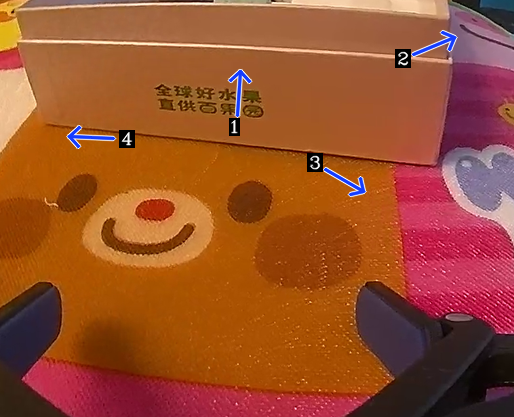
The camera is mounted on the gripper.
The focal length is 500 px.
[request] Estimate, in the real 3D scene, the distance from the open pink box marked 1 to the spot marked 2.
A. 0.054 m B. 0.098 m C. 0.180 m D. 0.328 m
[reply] C. 0.180 m
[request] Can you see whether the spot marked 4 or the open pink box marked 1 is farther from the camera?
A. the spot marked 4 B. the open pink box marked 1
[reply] A. the spot marked 4
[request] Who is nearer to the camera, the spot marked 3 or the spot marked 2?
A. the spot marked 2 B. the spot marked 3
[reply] B. the spot marked 3
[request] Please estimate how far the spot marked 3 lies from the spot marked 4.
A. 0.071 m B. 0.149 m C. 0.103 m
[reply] B. 0.149 m
